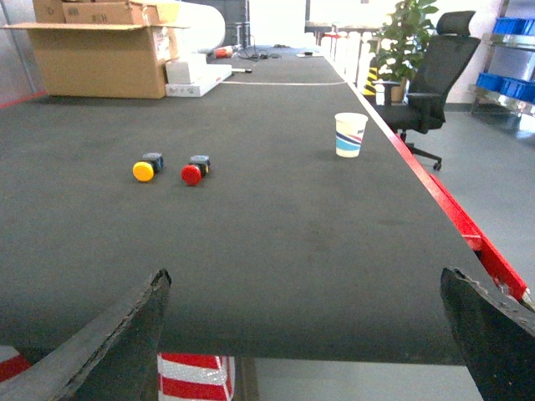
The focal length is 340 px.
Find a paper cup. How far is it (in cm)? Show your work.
Pixel: (349, 123)
Opposite edges: (351, 113), (351, 157)
Size in pixels = 157 - 113 = 44 px
Real size: about 10.2 cm
Distance from the camera = focal length * real size / size in pixels = 340 * 10.2 / 44 = 78.8 cm
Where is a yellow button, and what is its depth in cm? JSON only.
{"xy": [144, 171], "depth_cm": 65.3}
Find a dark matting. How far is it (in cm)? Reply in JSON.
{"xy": [303, 252], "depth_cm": 47.8}
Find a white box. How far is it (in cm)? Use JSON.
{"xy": [216, 73], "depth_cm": 153.9}
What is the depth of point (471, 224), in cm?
55.1
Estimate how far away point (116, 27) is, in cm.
109.2
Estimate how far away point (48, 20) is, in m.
1.222
